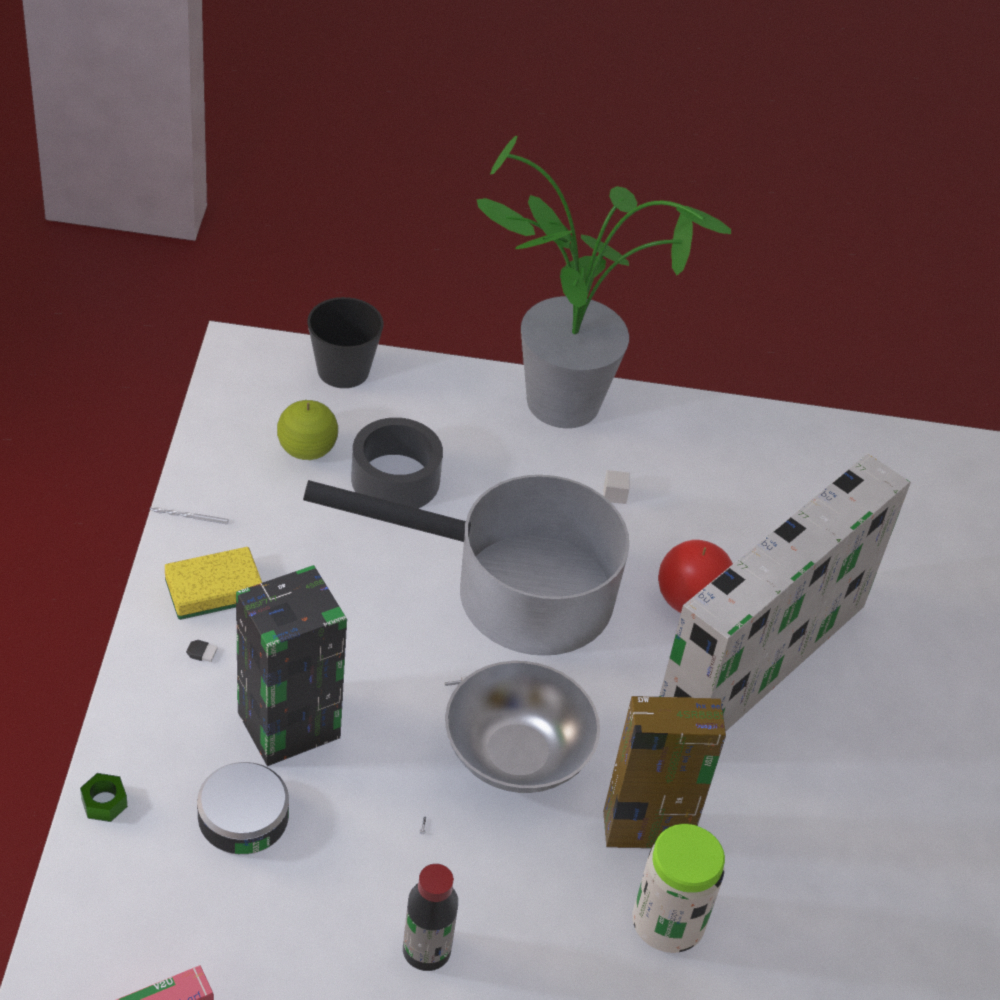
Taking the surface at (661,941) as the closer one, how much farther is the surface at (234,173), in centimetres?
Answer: It's 186 cm farther away.
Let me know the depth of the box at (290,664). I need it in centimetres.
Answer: 170 cm.
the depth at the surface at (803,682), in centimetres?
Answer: The depth is 193 cm.
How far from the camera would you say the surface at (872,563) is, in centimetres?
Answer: It's 193 cm away.
